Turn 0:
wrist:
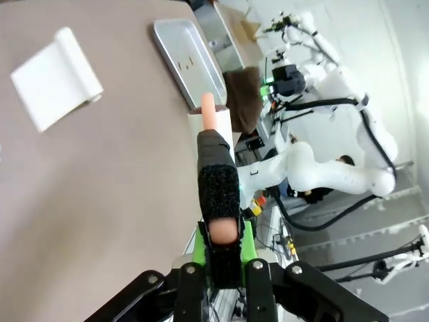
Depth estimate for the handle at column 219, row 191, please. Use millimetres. 107 mm.
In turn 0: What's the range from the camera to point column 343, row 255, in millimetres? 3001 mm.
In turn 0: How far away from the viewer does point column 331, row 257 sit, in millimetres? 3093 mm.
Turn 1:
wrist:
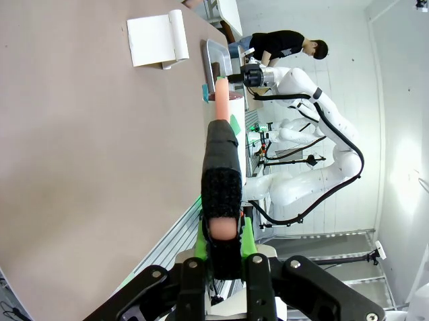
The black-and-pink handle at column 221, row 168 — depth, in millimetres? 96 mm.
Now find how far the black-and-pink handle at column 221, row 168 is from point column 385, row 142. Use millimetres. 4082 mm.
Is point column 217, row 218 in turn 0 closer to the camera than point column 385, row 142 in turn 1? Yes.
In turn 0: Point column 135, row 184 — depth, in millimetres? 451 mm.
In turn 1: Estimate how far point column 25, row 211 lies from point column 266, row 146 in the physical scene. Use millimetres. 2795 mm.
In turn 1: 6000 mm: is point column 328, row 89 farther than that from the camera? No.
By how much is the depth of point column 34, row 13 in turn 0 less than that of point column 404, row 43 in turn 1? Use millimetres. 1747 mm.
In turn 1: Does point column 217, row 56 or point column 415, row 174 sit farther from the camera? Point column 415, row 174.
